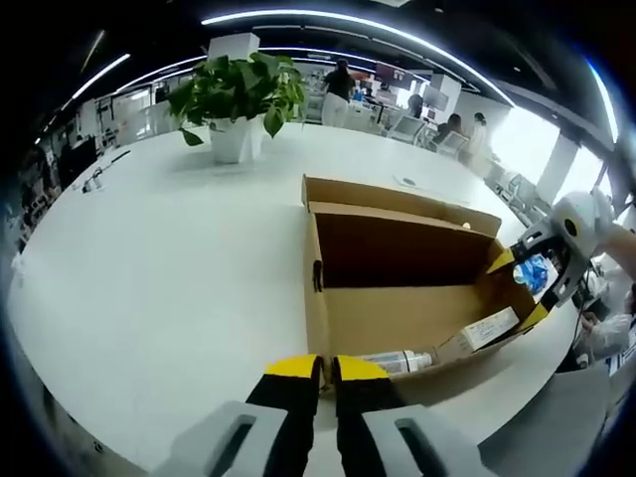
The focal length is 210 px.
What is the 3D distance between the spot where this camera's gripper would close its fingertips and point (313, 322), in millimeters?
29

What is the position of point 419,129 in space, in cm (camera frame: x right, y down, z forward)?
(116.5, -164.2, 209.8)

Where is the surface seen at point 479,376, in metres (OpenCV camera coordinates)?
(0.201, 0.155, 0.191)

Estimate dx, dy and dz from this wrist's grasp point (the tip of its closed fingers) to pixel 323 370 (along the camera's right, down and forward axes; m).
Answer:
(0.000, 0.013, -0.016)

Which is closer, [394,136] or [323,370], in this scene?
[323,370]

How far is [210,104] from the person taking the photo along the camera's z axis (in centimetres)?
28.1

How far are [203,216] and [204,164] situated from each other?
0.25m

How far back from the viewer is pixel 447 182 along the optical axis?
65.2cm

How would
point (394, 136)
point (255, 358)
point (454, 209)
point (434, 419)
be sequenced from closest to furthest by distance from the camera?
1. point (434, 419)
2. point (255, 358)
3. point (454, 209)
4. point (394, 136)

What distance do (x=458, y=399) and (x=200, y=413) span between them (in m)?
0.28

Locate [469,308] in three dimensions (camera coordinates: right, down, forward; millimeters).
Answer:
(218, 76, 263)

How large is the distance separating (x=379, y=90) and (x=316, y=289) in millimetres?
3511

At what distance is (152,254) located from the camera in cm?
23.4

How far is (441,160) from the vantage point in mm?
905

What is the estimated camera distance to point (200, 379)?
0.499 feet

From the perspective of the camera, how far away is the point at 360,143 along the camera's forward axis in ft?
2.43

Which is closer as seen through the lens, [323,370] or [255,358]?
[323,370]

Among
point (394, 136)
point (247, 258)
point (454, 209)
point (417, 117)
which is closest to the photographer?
point (247, 258)

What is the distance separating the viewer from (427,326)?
0.761 feet

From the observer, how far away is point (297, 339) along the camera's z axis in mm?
204

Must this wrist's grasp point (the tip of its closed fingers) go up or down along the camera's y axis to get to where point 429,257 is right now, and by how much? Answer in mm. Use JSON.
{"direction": "up", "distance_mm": 52}

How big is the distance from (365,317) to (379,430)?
7.22 inches

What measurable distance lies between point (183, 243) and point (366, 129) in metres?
3.03

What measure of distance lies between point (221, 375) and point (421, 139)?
3.53 metres

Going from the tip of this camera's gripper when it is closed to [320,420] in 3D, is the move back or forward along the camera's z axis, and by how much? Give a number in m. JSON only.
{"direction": "forward", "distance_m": 0.026}

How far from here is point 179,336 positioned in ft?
0.57

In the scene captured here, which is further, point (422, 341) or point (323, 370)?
point (422, 341)
